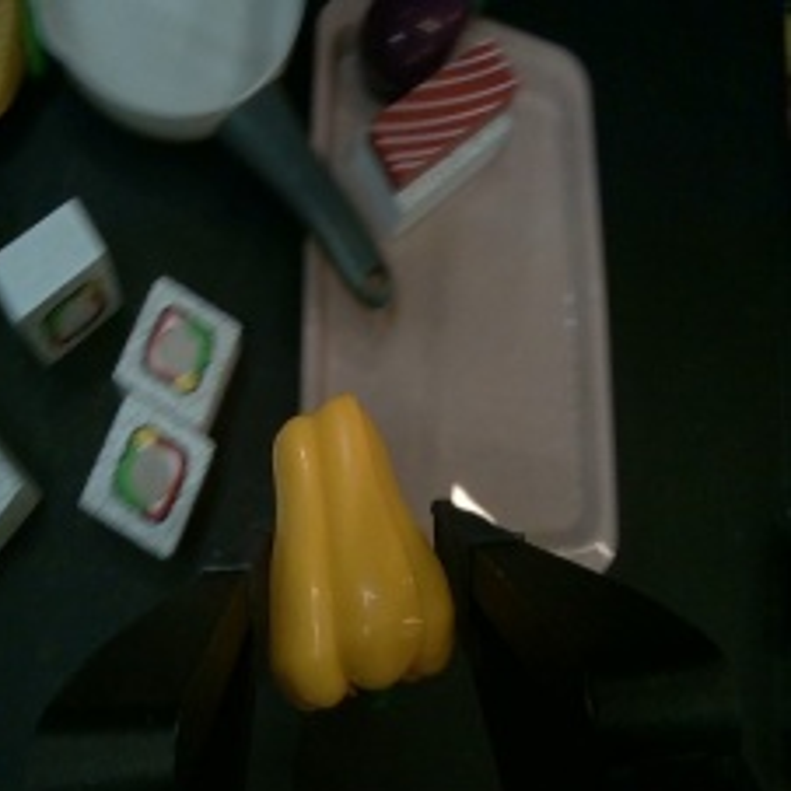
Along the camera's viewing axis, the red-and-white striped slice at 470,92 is 249 millimeters out.
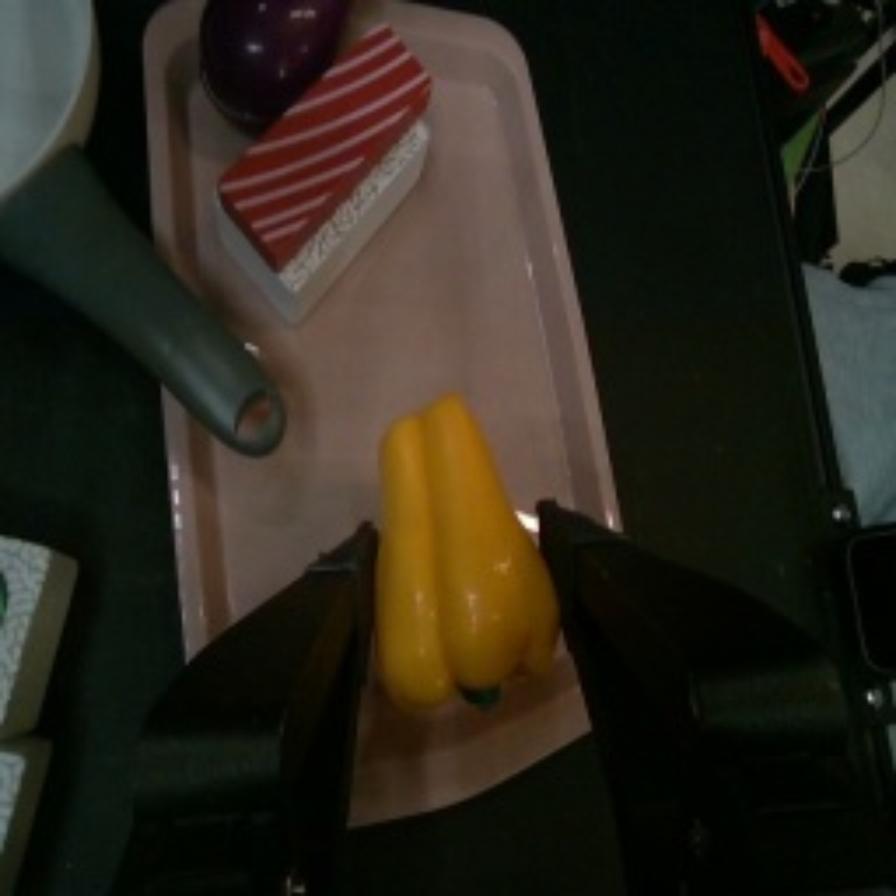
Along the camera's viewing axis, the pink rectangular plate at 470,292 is 213 millimeters out.
